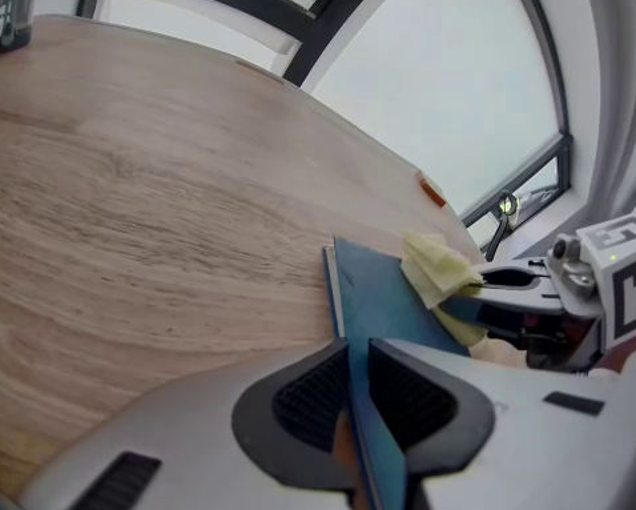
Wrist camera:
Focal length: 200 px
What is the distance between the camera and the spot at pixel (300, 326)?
About 11.7 cm from the camera.

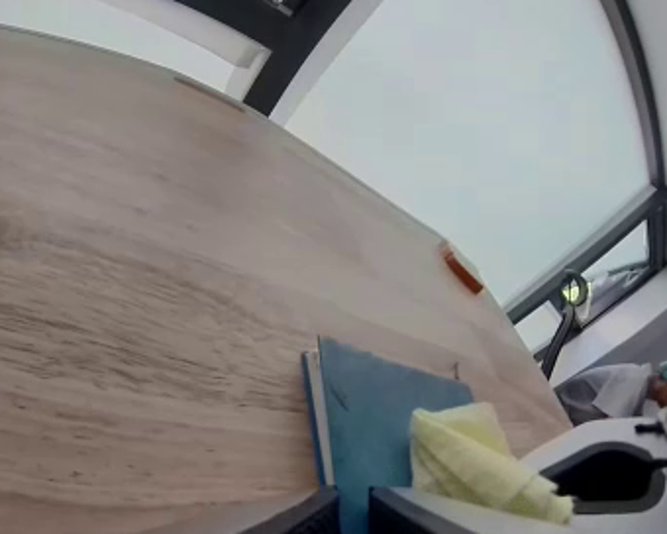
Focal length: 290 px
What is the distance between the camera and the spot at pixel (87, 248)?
About 12.3 cm from the camera.

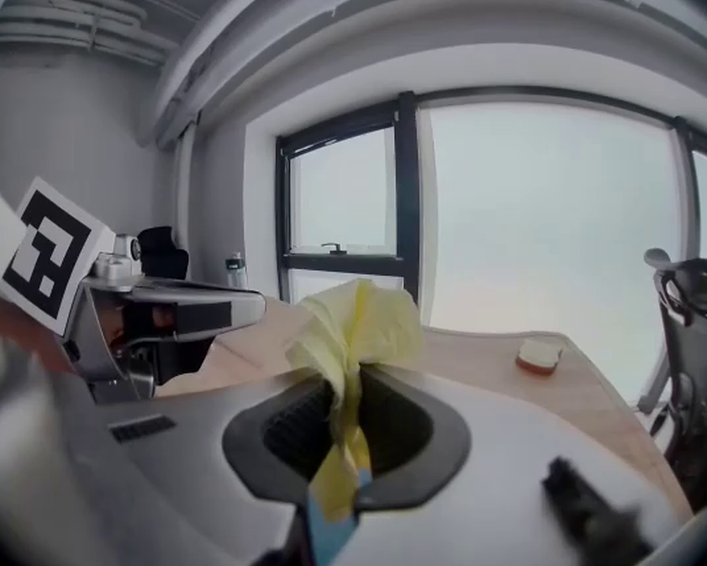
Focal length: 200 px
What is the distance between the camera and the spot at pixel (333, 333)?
About 9.8 cm from the camera.

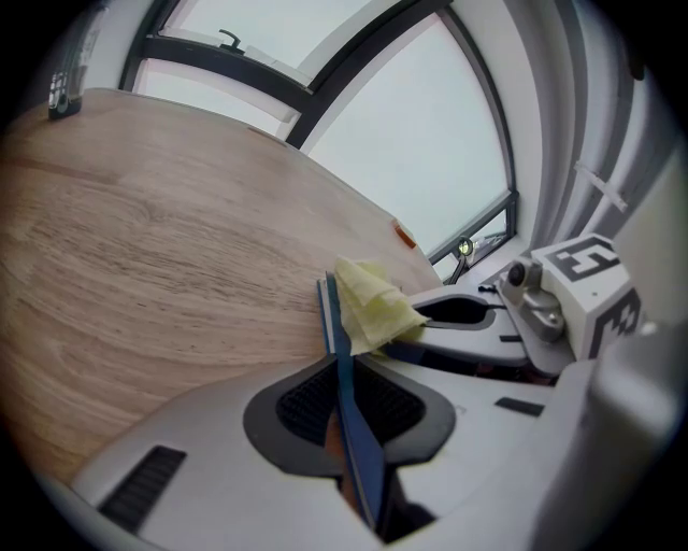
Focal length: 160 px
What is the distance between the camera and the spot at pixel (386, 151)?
About 76.6 cm from the camera.

